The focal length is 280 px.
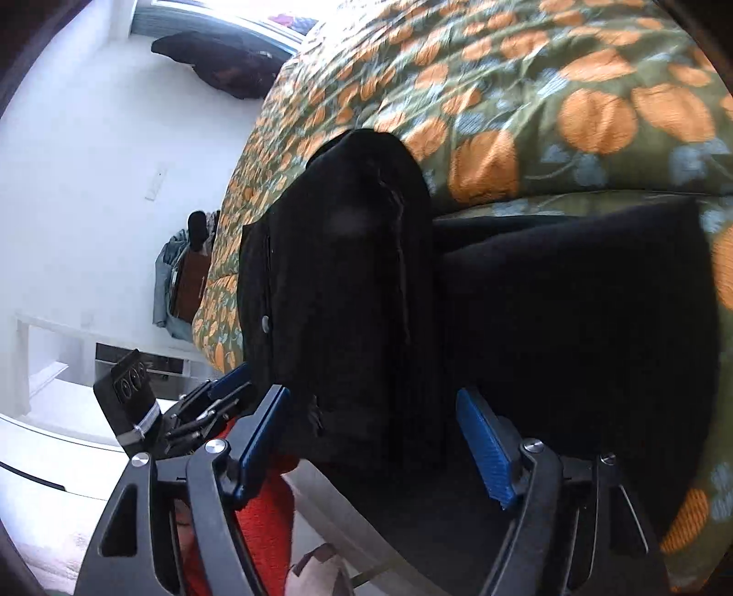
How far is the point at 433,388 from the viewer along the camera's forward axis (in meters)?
0.122

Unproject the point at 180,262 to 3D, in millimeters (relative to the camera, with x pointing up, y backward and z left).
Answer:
(332, -1460, 1199)

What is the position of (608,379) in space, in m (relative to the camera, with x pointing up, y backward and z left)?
(-0.022, -0.069, -0.080)

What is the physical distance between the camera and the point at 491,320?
0.362 feet

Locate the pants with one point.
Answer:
(347, 274)

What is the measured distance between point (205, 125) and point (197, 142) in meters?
0.187

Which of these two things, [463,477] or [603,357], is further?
[463,477]

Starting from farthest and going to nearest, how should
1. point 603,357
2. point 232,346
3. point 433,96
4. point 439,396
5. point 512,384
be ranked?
point 232,346 > point 433,96 > point 439,396 > point 512,384 > point 603,357

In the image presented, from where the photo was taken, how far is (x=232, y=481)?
6.4cm

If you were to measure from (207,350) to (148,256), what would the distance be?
1.726 meters

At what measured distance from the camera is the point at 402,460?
0.435 feet

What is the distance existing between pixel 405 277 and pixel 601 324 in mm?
84

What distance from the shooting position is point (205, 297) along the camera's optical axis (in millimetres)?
822

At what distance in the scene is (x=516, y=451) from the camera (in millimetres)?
71

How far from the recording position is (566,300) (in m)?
0.087

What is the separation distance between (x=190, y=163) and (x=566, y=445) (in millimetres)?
2536

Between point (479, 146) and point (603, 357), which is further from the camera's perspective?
point (479, 146)

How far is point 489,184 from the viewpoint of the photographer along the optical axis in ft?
0.432
